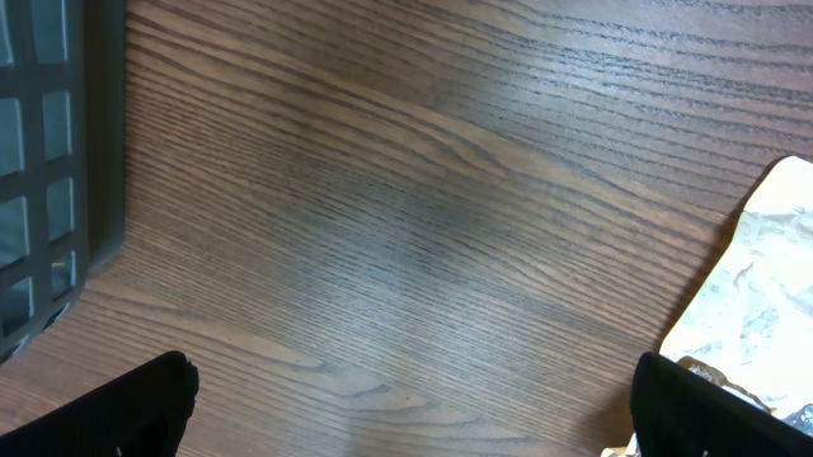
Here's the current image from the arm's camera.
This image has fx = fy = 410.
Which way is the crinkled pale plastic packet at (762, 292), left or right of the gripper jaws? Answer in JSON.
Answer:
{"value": "right"}
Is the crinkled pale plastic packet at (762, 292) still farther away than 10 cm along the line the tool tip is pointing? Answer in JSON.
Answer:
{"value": false}
